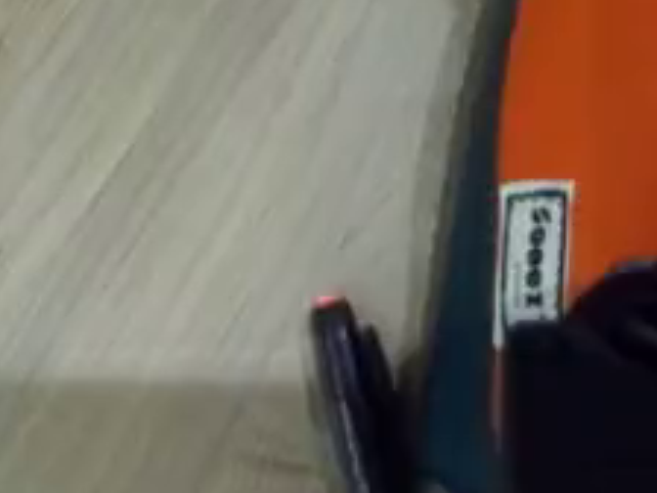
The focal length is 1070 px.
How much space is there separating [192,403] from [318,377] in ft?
0.100

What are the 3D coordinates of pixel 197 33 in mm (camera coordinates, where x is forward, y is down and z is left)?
(284, -56, 33)

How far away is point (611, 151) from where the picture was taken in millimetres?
210

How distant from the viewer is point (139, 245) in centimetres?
27.1

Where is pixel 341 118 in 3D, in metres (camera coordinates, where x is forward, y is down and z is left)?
(0.284, -0.034, -0.004)

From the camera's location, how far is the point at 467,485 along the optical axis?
0.243 meters

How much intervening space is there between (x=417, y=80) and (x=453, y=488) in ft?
0.358

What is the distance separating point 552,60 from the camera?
0.733 feet

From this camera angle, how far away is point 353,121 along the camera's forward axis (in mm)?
284

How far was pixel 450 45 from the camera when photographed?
0.292m

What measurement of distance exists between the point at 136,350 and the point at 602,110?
0.125m

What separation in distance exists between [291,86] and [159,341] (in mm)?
74

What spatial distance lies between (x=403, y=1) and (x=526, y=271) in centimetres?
10.4

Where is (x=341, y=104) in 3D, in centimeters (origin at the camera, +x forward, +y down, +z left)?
(28.5, -3.8, -0.4)

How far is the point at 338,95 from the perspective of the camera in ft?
0.935

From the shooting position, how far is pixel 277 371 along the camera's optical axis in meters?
0.267

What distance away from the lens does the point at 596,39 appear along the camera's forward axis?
0.707 feet
